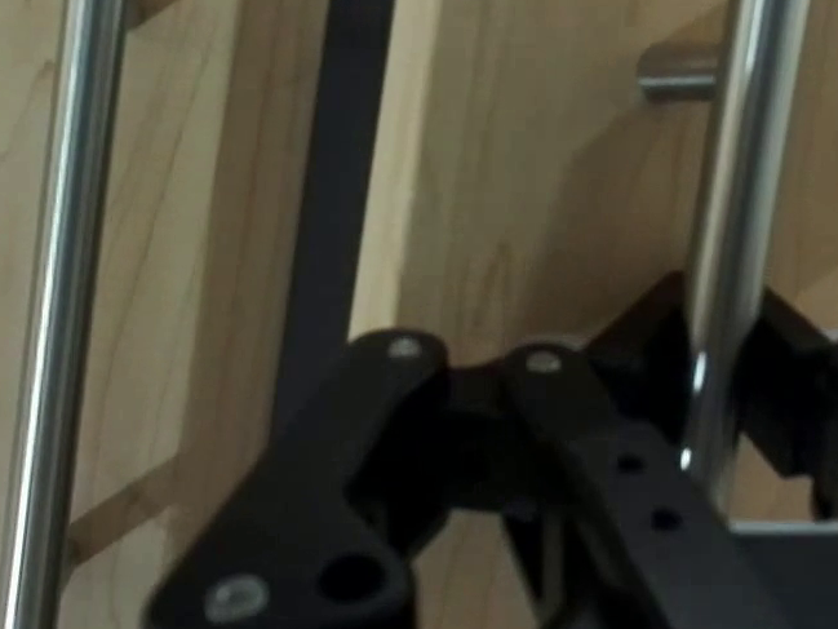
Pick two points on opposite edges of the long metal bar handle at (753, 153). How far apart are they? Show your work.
Actual size ~ 1.1 cm
Edges: (706, 146), (781, 158)
Size in the image = sqrt((781 - 706)**2 + (158 - 146)**2) = 76 px
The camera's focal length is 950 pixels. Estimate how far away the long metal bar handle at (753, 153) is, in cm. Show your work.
Distance from the camera = focal length * actual size / size in the image = 950 * 1.1 / 76 = 13.8 cm
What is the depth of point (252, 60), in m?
0.229
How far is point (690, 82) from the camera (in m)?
0.160
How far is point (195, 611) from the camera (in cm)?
8.3
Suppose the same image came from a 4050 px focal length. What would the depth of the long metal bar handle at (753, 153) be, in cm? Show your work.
Distance from the camera = focal length * actual size / size in the image = 4050 * 1.1 / 76 = 58.6 cm
